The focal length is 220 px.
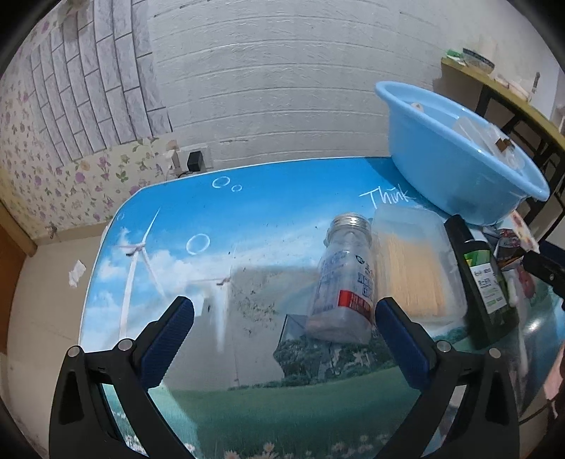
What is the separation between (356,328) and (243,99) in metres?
0.636

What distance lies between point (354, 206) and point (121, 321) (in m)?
0.225

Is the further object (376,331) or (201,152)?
(201,152)

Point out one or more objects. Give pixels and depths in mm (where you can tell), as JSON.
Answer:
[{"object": "dark green bottle", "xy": [484, 279]}, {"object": "picture-printed table", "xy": [212, 230], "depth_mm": 179}, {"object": "clear bottle", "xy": [348, 279]}]

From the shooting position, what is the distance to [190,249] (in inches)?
6.58

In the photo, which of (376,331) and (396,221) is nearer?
(376,331)

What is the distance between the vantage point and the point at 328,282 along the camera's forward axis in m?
0.108

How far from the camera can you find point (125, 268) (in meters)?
0.155

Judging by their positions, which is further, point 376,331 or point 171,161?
point 171,161

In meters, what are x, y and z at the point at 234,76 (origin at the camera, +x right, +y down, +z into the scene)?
(-0.136, -0.440, 0.468)

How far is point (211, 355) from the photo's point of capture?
11.5 cm

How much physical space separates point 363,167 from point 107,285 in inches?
11.72

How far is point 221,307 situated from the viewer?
0.447ft

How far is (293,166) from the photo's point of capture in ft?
0.771

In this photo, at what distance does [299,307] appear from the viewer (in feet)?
0.446

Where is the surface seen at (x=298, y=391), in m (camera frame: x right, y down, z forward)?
(0.009, 0.089, 0.101)

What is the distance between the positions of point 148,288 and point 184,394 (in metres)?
0.087

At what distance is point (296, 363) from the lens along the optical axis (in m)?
0.113
